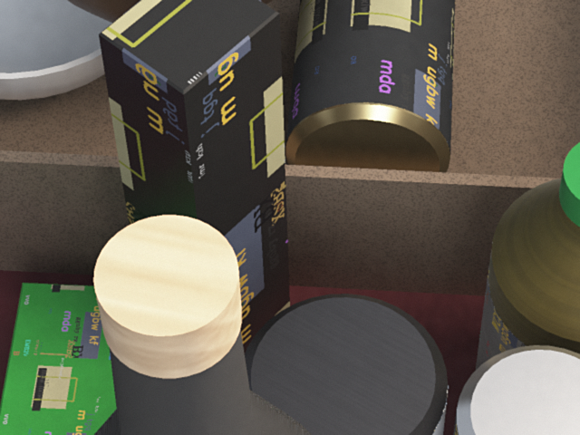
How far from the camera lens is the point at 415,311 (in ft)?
2.364

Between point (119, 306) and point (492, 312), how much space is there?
269 mm

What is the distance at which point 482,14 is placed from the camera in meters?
0.807

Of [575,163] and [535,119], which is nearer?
[575,163]

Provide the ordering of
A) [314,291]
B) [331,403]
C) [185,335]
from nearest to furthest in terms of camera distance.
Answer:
[185,335] < [331,403] < [314,291]

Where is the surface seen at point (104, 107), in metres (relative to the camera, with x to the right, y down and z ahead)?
(-0.080, -0.048, 0.780)

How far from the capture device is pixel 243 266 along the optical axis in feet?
2.104

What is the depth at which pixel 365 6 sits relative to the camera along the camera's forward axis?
0.723 metres

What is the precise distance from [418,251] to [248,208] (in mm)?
107

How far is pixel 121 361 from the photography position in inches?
14.94

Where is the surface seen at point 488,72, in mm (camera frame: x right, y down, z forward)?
(87, -64, 787)

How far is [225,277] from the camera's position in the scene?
371 mm

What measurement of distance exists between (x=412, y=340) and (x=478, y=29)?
10.45 inches

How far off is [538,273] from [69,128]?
0.264 meters

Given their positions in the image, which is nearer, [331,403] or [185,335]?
[185,335]

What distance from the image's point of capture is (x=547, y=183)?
2.007 ft

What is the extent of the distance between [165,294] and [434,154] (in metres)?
0.353

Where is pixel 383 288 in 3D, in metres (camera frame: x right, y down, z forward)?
(0.038, 0.029, 0.725)

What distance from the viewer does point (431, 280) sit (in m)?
0.718

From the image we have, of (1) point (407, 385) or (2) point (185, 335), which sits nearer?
(2) point (185, 335)

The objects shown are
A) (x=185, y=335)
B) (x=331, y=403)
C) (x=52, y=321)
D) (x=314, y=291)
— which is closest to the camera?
(x=185, y=335)

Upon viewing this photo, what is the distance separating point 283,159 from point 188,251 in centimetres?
24.4

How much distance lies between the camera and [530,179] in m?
0.664
